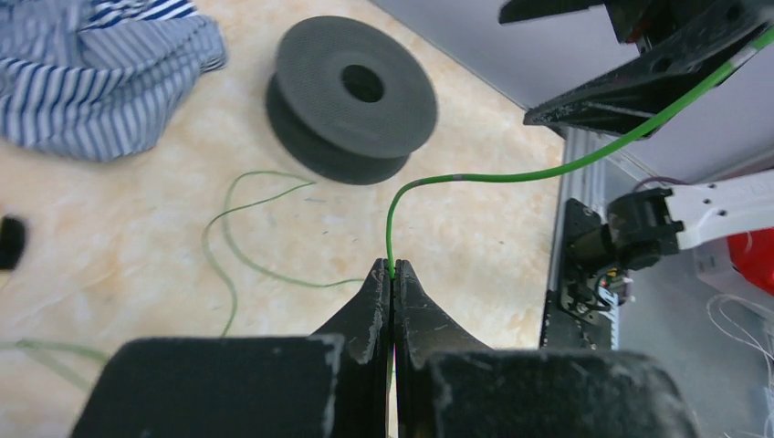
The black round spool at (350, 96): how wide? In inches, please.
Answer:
7.1
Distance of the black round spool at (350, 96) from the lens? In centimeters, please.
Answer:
43.9
